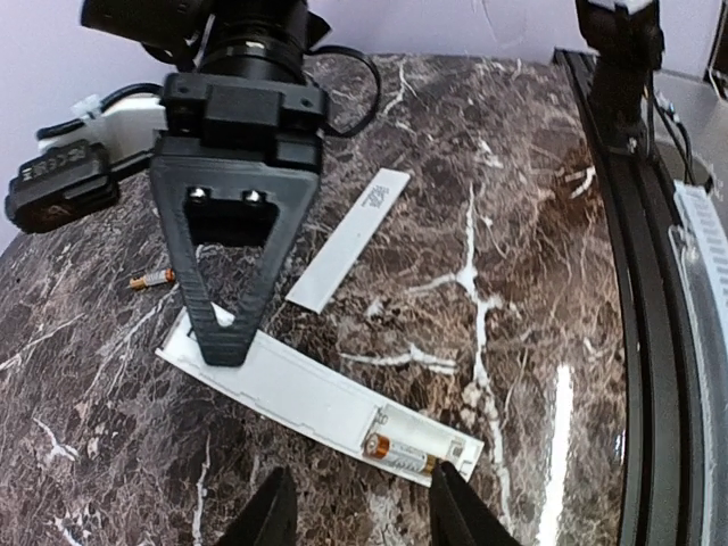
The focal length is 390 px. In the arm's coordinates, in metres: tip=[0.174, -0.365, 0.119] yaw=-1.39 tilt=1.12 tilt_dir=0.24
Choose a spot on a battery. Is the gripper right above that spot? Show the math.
Battery: at (395, 454)
Where the gripper would land: (389, 514)
Gap right in the picture: about 0.006 m
Gap up in the picture: about 0.022 m
Picture right, in the arm's axes = (cos(yaw), sin(yaw)) = (cos(-1.39), sin(-1.39)) = (0.180, -0.984)
Picture up, in the arm's axes = (-sin(yaw), cos(yaw)) = (0.984, 0.180)
Move = gap right * picture right + gap up * picture up = 0.006 * (0.180, -0.984) + 0.022 * (0.984, 0.180) = (0.023, -0.002) m
Goal = tip + move = (0.174, -0.365) + (0.023, -0.002) = (0.197, -0.367) m
Length of the move = sqrt(0.023^2 + (-0.002)^2) = 0.023 m
Lined up (within 0.02 m)? 0.023 >= 0.02, so no
